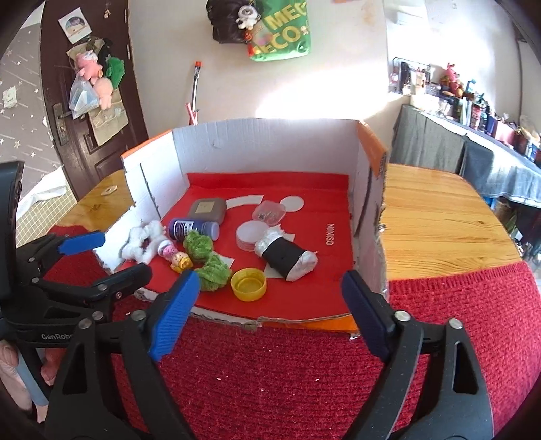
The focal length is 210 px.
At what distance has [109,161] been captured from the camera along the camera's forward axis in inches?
43.66

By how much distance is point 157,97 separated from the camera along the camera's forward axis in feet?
3.980

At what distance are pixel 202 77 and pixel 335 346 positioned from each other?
146.2cm

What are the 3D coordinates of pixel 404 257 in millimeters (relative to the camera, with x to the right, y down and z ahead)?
(146, 43, 189)

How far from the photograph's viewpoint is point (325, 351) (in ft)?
0.418

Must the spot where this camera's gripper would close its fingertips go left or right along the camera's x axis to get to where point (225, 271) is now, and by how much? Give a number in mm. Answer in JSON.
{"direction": "left", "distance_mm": 38}

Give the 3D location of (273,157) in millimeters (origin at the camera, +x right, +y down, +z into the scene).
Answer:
(6, -79, 270)

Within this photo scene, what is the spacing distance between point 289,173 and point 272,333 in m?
0.202

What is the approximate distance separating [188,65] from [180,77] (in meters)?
0.109

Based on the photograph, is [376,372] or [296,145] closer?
[376,372]

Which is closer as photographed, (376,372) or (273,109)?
(376,372)

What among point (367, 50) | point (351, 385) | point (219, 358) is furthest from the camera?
point (367, 50)

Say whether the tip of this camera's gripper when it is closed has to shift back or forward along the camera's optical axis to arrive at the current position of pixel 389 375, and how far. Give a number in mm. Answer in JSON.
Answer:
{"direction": "back", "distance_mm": 91}

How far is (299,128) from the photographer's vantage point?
24.1 centimetres

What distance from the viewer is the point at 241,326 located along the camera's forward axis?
0.148 metres

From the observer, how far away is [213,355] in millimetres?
130

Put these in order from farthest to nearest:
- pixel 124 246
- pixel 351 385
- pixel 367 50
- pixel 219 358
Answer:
pixel 367 50 → pixel 124 246 → pixel 219 358 → pixel 351 385

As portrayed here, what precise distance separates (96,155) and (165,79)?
2.323ft

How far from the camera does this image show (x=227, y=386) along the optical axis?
0.111 meters

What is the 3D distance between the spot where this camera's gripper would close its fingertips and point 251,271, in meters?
0.053

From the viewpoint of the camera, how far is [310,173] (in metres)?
0.271

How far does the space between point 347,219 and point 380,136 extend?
1164mm

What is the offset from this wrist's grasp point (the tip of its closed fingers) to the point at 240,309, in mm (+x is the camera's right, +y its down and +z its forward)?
(-24, 38, 28)

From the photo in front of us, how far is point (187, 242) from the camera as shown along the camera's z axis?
0.196 metres

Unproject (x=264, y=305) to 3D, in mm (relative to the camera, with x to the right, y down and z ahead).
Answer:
(-3, 71, 159)

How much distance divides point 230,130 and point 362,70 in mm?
1104

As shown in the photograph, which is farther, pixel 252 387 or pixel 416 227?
pixel 416 227
